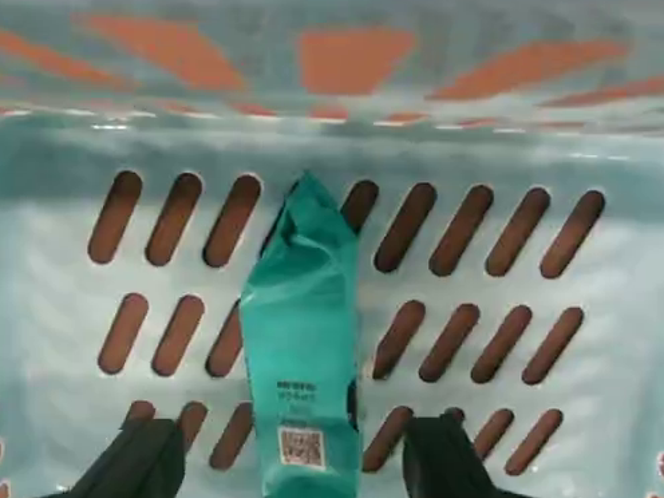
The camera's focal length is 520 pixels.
From the camera, how far is the surface at (x=260, y=304)?
Answer:
Approximately 15.8 centimeters
how far away is the potato chips near (x=300, y=367) from the light-blue basket near (x=31, y=273)
Answer:
Approximately 11.5 centimeters
Calculate the distance from the surface at (x=260, y=304) to the surface at (x=14, y=269).
Answer:
Approximately 10.6 centimeters
Which sits further from the lens, the potato chips near (x=300, y=367) or the light-blue basket near (x=31, y=273)?
Answer:
The light-blue basket
In this picture, how far from the camera is the surface at (x=387, y=268)?
Answer:
Approximately 20.4 centimeters
Of the two, the surface at (x=600, y=483) and the surface at (x=14, y=269), which is closest to the camera?
Answer:
The surface at (x=14, y=269)
Let me know the depth of the surface at (x=193, y=379).
Answer:
Approximately 21.2 centimeters
What distance separates the surface at (x=99, y=293) from the surface at (x=193, y=379)?
Answer:
Approximately 5.1 centimeters
